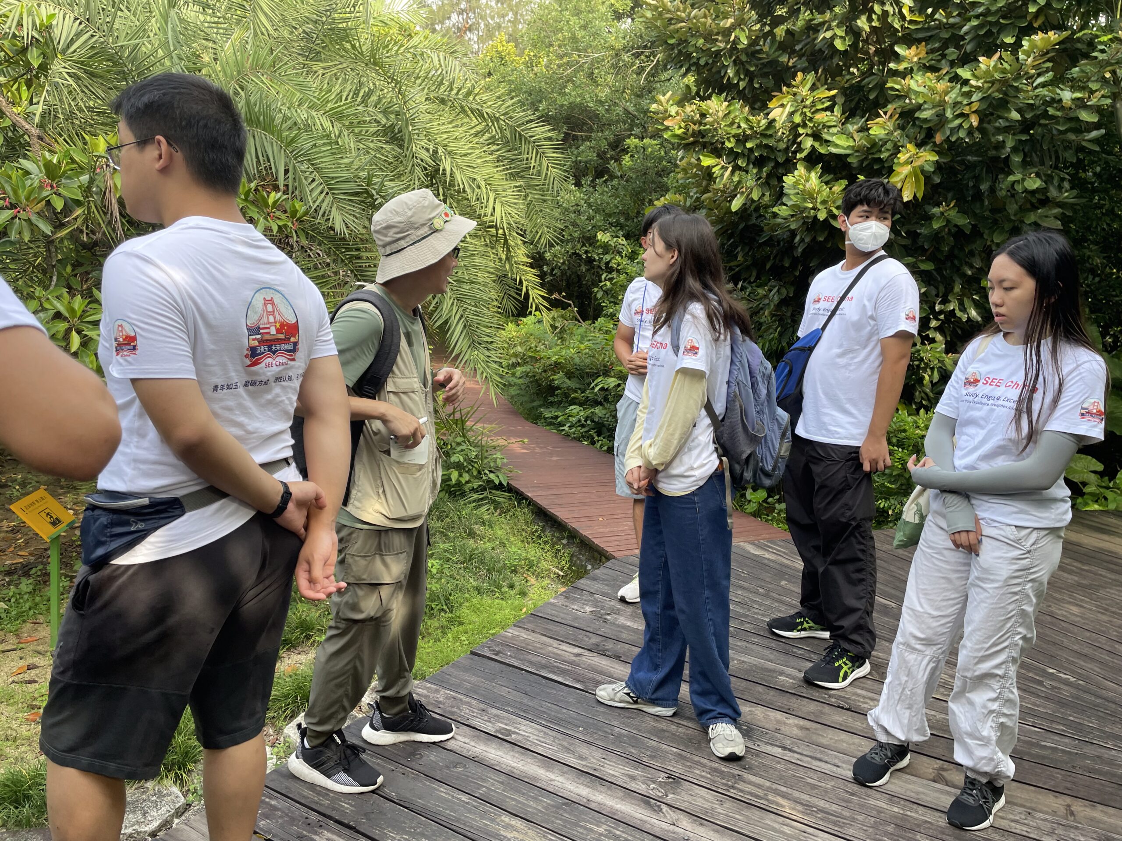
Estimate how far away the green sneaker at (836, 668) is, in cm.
318.6
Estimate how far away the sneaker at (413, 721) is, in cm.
260.8
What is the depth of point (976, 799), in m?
2.42
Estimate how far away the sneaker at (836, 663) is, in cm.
318.6
